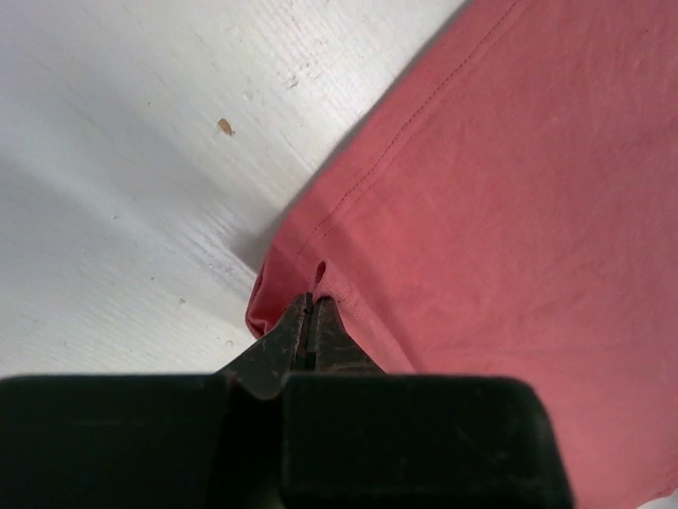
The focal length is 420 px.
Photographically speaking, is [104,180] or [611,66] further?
[611,66]

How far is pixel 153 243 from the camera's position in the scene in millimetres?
167

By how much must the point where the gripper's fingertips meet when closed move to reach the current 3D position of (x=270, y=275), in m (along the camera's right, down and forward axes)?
(-0.022, -0.009, 0.040)

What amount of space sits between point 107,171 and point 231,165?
4.4 cm

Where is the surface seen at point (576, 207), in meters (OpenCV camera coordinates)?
(0.136, -0.028, 0.228)

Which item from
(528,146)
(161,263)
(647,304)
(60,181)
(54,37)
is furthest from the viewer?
(647,304)

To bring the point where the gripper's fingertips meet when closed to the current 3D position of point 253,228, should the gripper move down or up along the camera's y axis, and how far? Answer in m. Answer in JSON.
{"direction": "up", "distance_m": 0.029}

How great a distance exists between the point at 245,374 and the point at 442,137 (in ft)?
0.468

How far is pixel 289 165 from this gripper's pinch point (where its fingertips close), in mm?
58

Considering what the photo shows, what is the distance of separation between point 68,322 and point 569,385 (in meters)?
0.339

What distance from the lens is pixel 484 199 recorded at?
0.677ft

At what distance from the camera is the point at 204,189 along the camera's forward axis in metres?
0.162

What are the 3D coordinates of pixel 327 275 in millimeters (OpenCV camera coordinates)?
(-1, 7, 167)

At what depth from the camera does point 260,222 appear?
0.578 ft

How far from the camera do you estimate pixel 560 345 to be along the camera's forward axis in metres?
0.287

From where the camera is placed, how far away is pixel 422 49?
15.9 cm

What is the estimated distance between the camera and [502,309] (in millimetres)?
250

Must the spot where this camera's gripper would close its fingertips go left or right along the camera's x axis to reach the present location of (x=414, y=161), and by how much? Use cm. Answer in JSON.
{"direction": "right", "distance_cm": 4.2}

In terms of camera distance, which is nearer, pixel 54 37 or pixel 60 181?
pixel 54 37

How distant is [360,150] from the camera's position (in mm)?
172

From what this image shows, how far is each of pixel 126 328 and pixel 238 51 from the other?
0.124 meters

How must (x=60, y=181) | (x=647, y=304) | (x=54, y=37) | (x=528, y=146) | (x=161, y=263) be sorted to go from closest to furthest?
1. (x=54, y=37)
2. (x=60, y=181)
3. (x=161, y=263)
4. (x=528, y=146)
5. (x=647, y=304)

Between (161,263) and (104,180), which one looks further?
(161,263)

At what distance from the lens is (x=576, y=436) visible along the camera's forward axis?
0.377 meters

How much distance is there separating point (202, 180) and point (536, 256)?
18.7 cm

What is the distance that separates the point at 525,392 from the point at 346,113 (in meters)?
0.147

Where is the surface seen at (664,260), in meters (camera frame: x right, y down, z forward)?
(0.224, 0.001, 0.276)
